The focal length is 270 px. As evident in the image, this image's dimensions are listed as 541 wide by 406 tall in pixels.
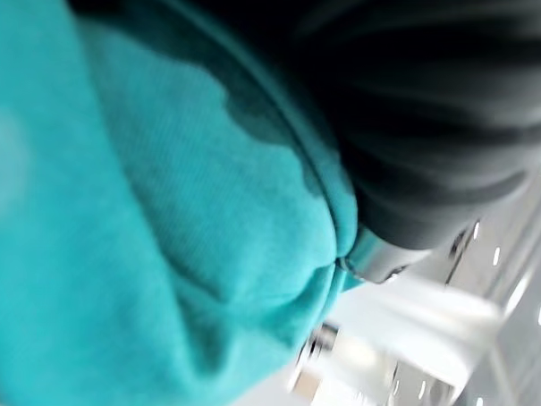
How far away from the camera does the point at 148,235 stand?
0.228 ft

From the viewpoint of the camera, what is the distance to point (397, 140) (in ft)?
0.248

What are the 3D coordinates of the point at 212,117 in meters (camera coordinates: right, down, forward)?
(-0.014, -0.021, 0.069)

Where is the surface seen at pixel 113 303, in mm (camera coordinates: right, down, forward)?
(-39, 25, 66)

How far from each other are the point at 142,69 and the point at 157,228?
0.124ft

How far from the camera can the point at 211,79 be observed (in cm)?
6.8

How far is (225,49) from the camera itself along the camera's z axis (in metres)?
0.067

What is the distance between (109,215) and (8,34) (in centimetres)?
3.9

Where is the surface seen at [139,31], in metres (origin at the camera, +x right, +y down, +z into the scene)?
(-0.029, -0.038, 0.063)

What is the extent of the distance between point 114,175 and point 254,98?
39 mm

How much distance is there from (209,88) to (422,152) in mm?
59

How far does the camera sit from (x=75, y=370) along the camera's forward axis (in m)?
0.065

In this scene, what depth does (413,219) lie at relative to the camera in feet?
0.304

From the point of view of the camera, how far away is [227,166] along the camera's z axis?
71 mm

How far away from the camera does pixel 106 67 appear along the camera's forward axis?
0.062 metres

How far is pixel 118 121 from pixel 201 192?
0.081 feet

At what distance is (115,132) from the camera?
0.212ft
